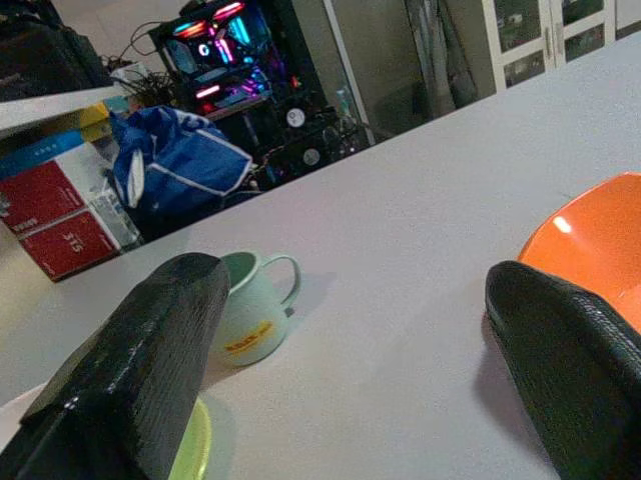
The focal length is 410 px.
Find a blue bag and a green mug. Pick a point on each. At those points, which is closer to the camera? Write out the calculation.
Blue bag: at (176, 165), depth: about 82.6 cm
Green mug: at (252, 327), depth: about 34.5 cm
Depths: 34.5 < 82.6
Answer: green mug
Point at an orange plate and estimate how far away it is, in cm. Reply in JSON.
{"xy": [588, 244], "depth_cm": 28.6}
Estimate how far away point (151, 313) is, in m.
0.07
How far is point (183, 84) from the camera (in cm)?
119.3
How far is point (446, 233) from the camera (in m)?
0.42
